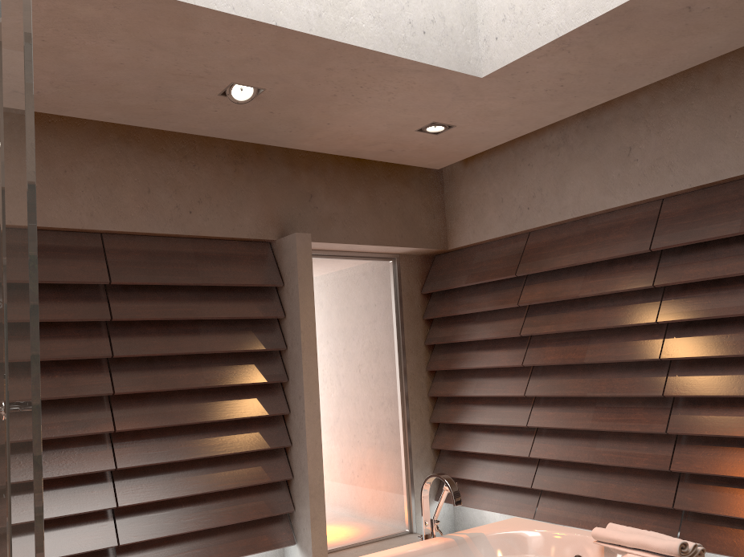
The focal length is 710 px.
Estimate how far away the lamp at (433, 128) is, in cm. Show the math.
Edges: (417, 131), (454, 126)
Real span ≈ 20.5 cm
Span in the image = sqrt((454 - 417)^2 + (131 - 126)^2) = 37 px
Distance = focal length * real span / span in the image = 710 * 20.5 / 37 = 393.4 cm
